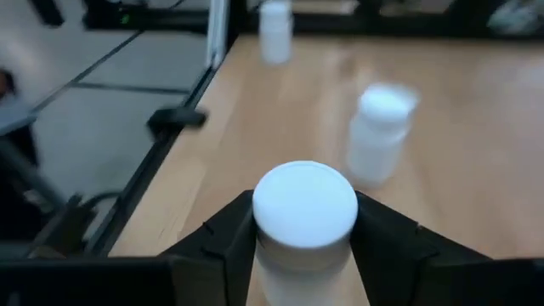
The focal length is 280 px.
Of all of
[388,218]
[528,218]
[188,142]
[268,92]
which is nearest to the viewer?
[388,218]

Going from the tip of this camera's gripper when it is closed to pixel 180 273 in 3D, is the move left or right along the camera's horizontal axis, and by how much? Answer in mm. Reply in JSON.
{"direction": "left", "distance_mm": 24}

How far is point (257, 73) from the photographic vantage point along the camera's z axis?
42.3cm

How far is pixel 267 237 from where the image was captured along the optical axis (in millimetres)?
93

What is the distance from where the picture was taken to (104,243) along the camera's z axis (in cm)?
21.5

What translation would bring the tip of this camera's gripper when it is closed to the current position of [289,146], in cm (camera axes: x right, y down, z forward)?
(0.5, -2.8, 18.3)

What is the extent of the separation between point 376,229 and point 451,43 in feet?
1.759

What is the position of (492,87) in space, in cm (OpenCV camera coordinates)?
(29.3, -9.1, 36.5)

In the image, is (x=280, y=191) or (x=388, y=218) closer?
(x=388, y=218)

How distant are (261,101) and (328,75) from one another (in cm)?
12.0

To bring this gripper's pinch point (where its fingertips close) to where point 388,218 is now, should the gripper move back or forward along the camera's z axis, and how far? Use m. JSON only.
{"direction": "back", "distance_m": 0.030}

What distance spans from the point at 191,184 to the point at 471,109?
336 mm

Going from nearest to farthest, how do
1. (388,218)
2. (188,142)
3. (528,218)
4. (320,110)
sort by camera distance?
(388,218) → (528,218) → (188,142) → (320,110)

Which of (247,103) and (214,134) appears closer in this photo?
(214,134)

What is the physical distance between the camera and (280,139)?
30.2cm

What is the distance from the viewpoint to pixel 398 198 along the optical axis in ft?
0.777

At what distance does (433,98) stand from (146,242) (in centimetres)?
36.4

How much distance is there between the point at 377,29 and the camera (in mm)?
475

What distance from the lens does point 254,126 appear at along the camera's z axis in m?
0.322

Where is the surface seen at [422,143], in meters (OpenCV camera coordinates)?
(0.156, -0.013, 0.289)

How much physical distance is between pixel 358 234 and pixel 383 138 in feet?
0.451

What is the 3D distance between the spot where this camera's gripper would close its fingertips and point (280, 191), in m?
0.011

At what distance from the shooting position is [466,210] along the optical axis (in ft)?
0.739

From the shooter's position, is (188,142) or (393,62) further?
(393,62)

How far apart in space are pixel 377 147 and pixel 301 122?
0.125 metres

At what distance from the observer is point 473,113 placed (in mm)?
325

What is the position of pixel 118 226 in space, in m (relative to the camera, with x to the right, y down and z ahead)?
(-0.131, 0.060, 0.229)
